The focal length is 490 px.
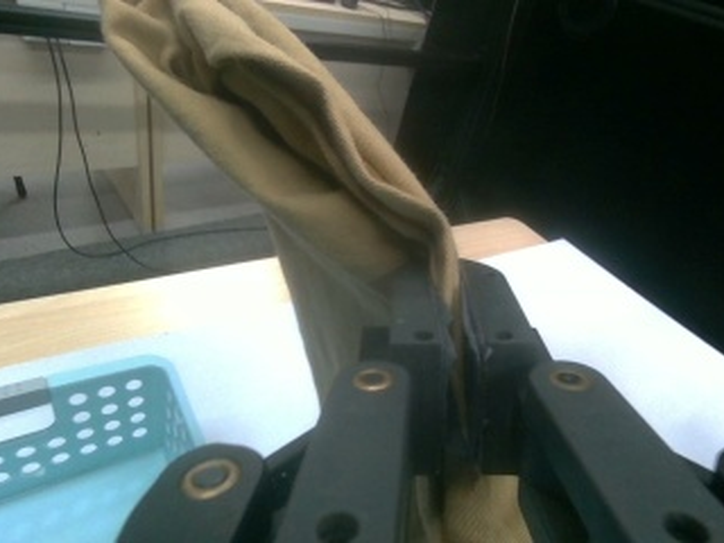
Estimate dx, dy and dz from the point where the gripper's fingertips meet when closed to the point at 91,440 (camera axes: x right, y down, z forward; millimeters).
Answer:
(-189, 100, 212)

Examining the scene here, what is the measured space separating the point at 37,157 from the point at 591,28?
1467 millimetres

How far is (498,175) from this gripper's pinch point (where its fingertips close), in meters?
1.569

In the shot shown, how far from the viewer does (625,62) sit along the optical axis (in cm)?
119.0

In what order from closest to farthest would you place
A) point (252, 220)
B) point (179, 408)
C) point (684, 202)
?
point (179, 408), point (684, 202), point (252, 220)

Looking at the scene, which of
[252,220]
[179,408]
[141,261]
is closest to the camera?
[179,408]

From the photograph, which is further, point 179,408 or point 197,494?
point 179,408

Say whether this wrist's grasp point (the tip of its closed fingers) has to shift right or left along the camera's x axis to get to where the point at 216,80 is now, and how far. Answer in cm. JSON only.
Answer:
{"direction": "left", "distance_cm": 4.7}

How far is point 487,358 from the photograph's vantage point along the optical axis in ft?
0.251

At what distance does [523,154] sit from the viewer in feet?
4.893

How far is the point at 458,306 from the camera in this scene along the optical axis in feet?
0.311

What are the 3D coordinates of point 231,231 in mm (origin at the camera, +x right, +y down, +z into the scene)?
(-447, -138, 1741)

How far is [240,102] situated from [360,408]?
69 mm

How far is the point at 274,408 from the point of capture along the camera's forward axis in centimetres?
40.6

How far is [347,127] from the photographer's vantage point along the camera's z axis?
0.320ft

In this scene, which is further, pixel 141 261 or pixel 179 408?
pixel 141 261

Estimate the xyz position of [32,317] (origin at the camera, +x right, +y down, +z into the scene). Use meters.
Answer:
(-0.291, 0.041, 0.455)

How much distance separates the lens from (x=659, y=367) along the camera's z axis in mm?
556

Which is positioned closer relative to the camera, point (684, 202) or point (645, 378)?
point (645, 378)

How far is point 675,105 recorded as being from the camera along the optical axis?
1.100 meters

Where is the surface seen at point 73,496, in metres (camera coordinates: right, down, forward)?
(-0.181, 0.142, 0.322)

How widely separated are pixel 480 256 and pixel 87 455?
0.531 meters

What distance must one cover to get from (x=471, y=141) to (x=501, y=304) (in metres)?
1.585

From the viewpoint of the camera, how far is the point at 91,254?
4.802ft

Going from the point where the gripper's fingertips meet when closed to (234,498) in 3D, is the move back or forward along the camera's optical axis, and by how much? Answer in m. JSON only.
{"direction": "back", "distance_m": 0.057}

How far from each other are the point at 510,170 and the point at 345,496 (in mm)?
1609

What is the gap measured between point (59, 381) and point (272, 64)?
0.274m
